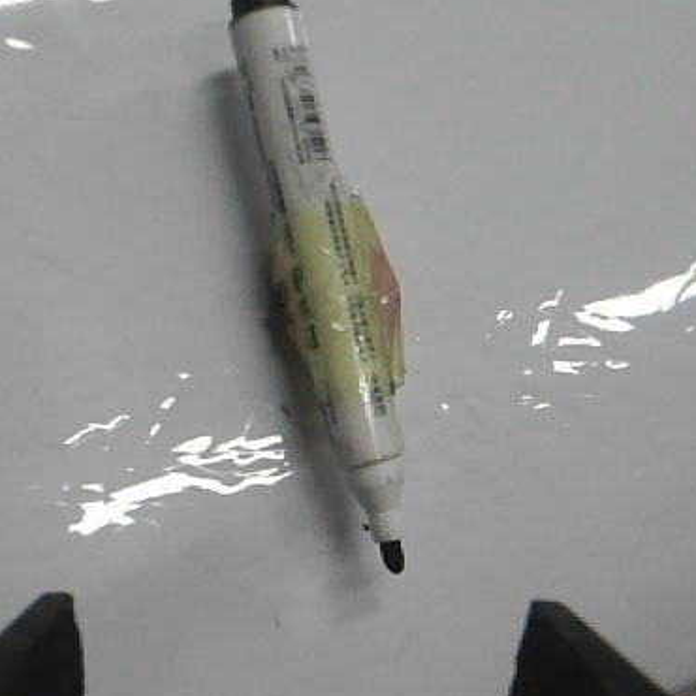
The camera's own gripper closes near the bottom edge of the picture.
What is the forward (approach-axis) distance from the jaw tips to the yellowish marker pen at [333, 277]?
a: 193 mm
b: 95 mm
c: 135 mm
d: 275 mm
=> b
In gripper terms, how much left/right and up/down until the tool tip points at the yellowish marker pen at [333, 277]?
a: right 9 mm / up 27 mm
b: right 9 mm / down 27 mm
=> a
